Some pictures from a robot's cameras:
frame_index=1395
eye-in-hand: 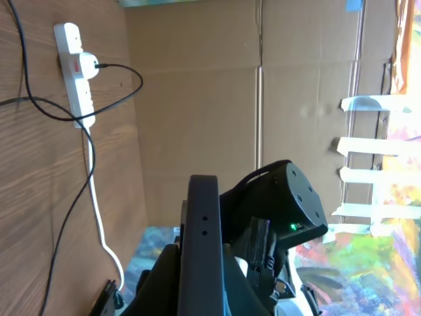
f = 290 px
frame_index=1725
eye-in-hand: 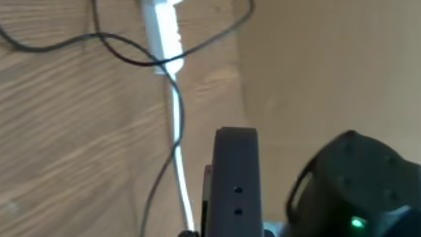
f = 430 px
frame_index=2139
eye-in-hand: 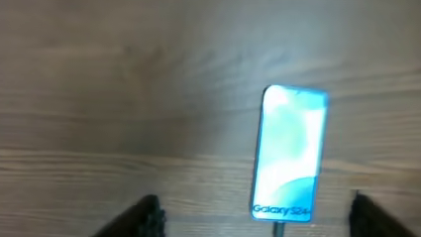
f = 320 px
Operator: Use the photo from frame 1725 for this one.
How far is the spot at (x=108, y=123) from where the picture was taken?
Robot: Looks like 20.4 inches.
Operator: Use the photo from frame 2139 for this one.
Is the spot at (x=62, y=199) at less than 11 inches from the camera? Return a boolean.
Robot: false
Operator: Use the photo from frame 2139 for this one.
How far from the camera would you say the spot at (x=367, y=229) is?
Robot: The depth is 3.1 inches.
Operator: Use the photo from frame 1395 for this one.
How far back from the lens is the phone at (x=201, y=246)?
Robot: 3.1 inches from the camera.
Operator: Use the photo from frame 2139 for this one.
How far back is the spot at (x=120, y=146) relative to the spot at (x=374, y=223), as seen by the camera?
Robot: Close to 12.1 inches.
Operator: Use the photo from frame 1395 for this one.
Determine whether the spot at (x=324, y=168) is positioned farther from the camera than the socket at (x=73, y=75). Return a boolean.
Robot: true
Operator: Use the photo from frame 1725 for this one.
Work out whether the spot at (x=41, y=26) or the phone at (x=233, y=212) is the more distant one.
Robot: The spot at (x=41, y=26) is further away.
